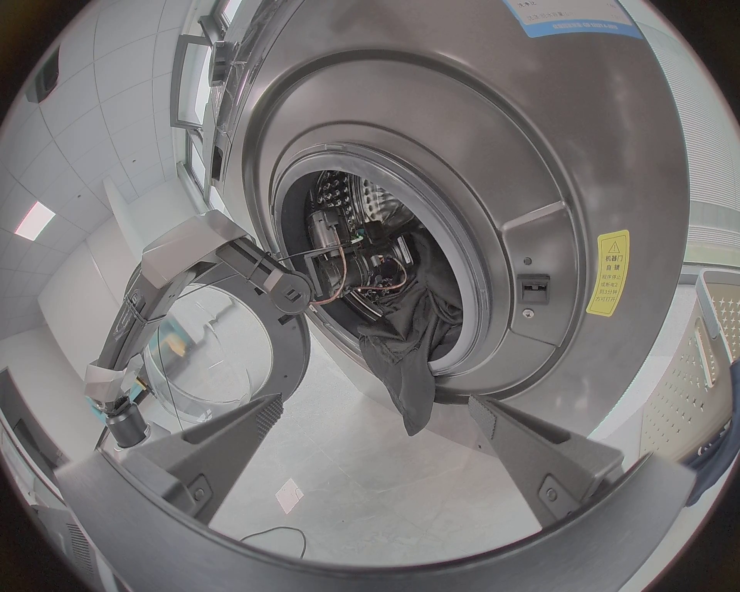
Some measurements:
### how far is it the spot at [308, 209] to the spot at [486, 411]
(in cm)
32.4 cm.

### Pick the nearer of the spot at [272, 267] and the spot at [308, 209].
The spot at [272, 267].

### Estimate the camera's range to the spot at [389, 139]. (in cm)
11.1 cm.

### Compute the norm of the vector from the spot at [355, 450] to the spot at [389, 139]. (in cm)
67.9 cm.

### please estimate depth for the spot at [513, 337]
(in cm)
14.3 cm.

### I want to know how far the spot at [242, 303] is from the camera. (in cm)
34.5 cm.

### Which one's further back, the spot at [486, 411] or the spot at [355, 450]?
The spot at [355, 450].

